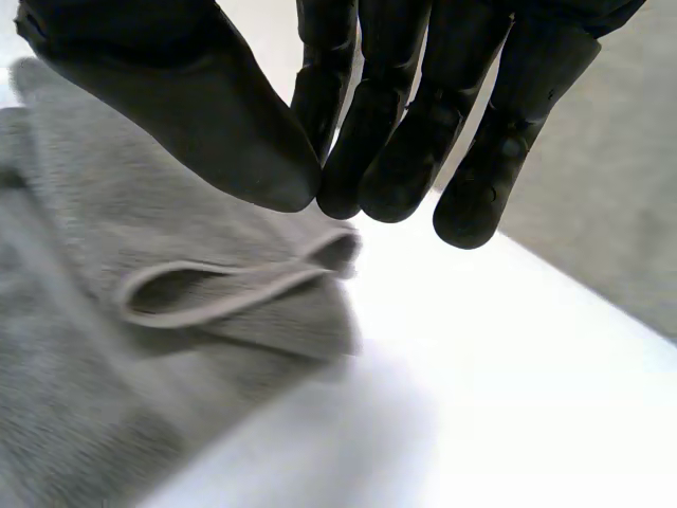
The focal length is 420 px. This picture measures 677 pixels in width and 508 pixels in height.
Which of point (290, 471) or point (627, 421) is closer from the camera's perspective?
point (290, 471)

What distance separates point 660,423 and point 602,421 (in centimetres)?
6.6

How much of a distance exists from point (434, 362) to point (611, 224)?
13.72 inches

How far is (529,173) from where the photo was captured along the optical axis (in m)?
0.613

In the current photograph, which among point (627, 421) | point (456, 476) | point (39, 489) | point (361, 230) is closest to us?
point (39, 489)

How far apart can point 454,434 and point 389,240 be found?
0.786ft

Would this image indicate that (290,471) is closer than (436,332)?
Yes

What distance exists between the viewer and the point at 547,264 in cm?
58.3

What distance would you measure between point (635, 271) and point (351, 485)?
1.534 ft

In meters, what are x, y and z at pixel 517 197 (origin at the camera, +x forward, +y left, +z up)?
(0.629, -0.277, 0.080)

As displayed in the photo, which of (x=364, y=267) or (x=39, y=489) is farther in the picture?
(x=364, y=267)

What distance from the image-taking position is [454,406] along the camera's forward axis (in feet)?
1.138

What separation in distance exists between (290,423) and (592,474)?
24.4cm

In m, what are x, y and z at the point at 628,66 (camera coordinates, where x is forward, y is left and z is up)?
(0.517, -0.369, 0.231)

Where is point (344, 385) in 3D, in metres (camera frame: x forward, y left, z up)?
(0.337, -0.008, -0.109)

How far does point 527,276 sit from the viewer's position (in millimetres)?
536

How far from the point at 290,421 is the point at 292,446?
18mm

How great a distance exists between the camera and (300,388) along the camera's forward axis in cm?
32.5

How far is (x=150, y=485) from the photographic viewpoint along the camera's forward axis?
251mm

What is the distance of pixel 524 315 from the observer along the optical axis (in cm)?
46.3

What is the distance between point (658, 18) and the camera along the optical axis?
49.3 centimetres

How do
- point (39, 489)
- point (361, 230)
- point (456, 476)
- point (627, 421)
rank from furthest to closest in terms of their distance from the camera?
point (361, 230) → point (627, 421) → point (456, 476) → point (39, 489)

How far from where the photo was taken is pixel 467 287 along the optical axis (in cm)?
47.8
